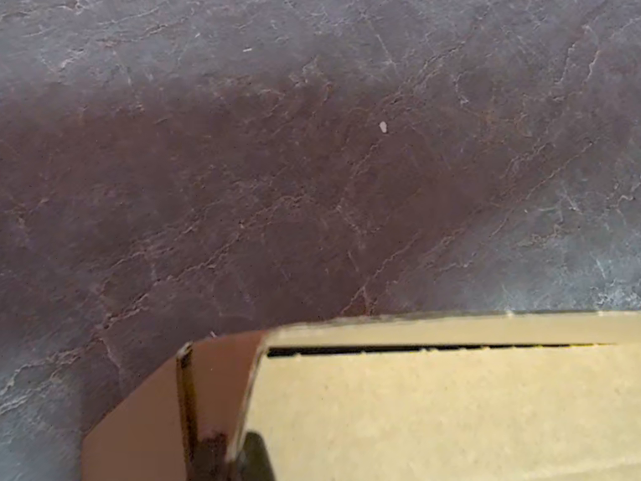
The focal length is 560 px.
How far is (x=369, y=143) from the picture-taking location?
0.355 m

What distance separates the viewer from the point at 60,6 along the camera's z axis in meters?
0.276

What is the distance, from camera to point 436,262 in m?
0.352

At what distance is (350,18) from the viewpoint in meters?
0.384

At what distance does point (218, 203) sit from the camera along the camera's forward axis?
291 mm

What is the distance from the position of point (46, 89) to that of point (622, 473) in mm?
260

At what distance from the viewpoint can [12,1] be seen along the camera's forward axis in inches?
10.34

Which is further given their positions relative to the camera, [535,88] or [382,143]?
[535,88]

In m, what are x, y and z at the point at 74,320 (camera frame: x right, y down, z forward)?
(-0.108, 0.032, 0.239)

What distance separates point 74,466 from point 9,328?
0.057 metres

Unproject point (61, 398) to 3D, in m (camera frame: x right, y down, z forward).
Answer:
(-0.107, 0.060, 0.229)

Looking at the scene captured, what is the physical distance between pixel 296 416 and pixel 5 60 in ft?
0.761

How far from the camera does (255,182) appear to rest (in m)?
0.305

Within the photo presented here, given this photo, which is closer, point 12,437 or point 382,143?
point 12,437

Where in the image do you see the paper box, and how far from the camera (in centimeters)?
[475,447], 14.1 centimeters

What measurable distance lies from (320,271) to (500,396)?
0.171 metres

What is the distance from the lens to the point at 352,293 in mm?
315

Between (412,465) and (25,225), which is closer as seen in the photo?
(412,465)
